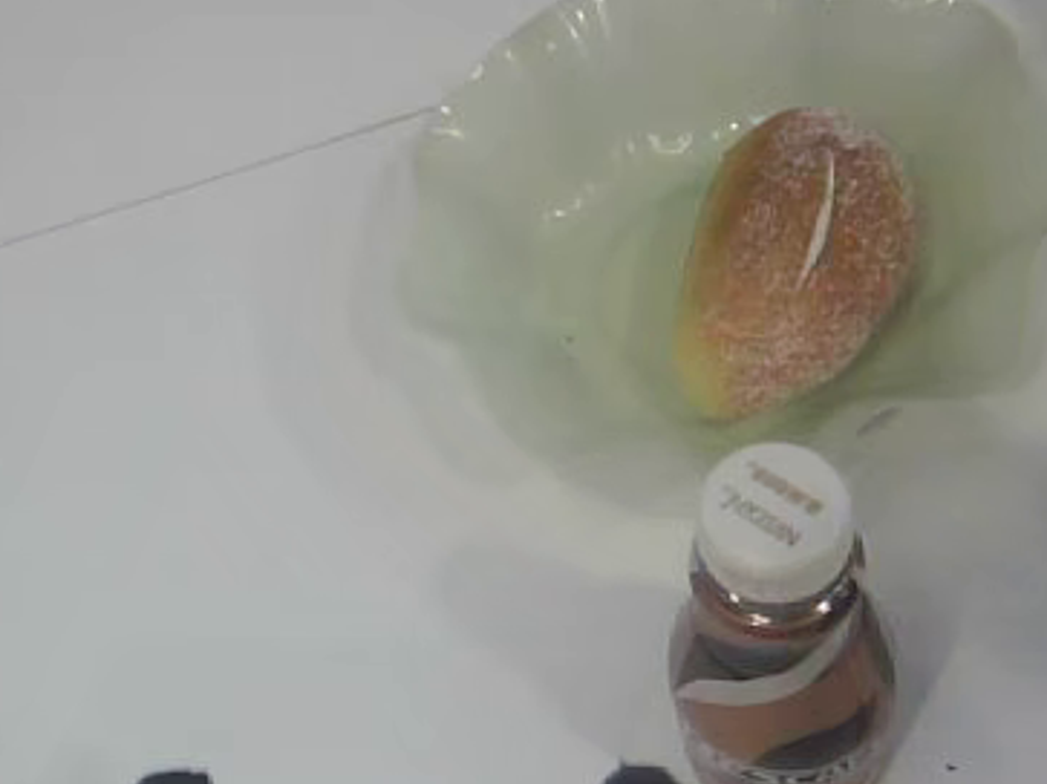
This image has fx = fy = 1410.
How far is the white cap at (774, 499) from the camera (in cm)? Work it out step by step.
Physical size ≈ 3.3 cm
Edges: (774, 445), (774, 600)
Size in pixels = 600 − 445 = 155 px
Depth = focal length × physical size ÷ size in pixels = 1410 × 3.3 ÷ 155 = 30.0 cm
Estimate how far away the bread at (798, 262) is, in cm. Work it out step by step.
Physical size ≈ 10.2 cm
Edges: (748, 414), (846, 119)
Size in pixels = √((846 − 748)² + (414 − 119)²) = 311 px
Depth = focal length × physical size ÷ size in pixels = 1410 × 10.2 ÷ 311 = 46.2 cm
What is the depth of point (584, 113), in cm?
53.2
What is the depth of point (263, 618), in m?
0.504
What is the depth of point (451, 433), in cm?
51.7
